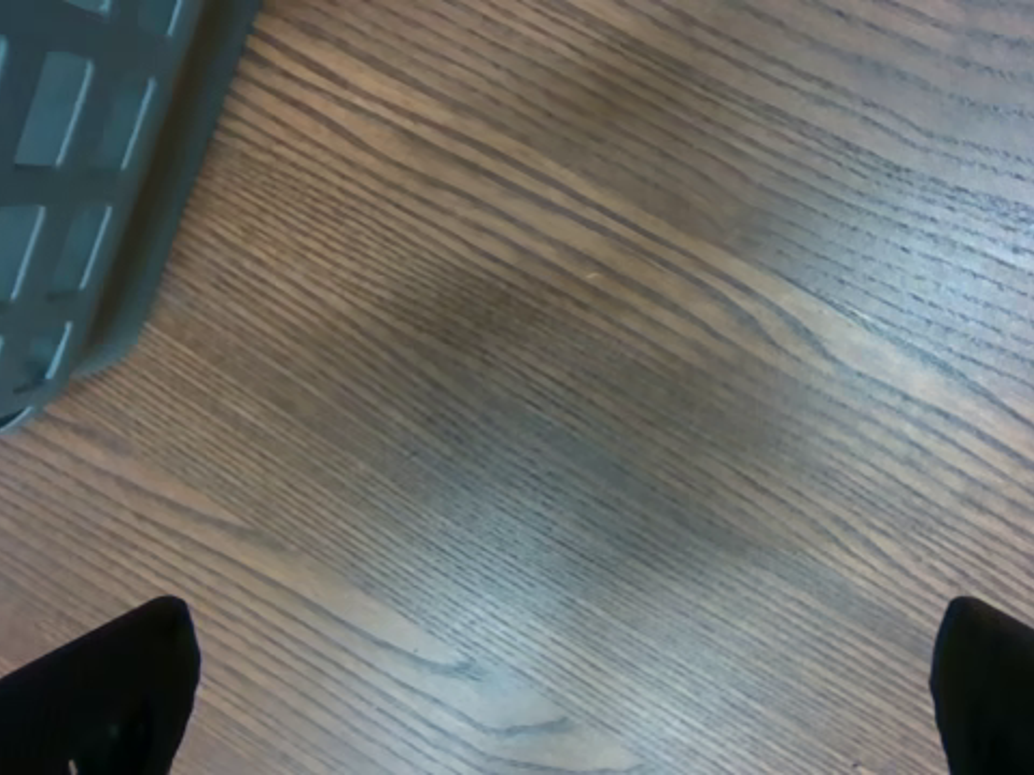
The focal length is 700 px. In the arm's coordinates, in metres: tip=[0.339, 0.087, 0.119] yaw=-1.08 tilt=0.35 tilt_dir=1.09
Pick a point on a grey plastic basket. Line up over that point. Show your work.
Grey plastic basket: pixel (57, 141)
Where the gripper would land: (634, 429)
Error right in the picture ≈ -0.144 m
Error up in the picture ≈ 0.080 m
Picture right, in the arm's axes = (cos(yaw), sin(yaw)) = (cos(-1.08), sin(-1.08)) = (0.471, -0.882)
Picture up, in the arm's axes = (-sin(yaw), cos(yaw)) = (0.882, 0.471)
Move = error right × picture right + error up × picture up = -0.144 × (0.471, -0.882) + 0.080 × (0.882, 0.471) = (0.003, 0.165) m
Goal = tip + move = (0.339, 0.087) + (0.003, 0.165) = (0.342, 0.252) m
Length of the move = √(0.003² + 0.165²) = 0.165 m
Already lined up (within 0.02 m)? 0.165 ≥ 0.02, so no
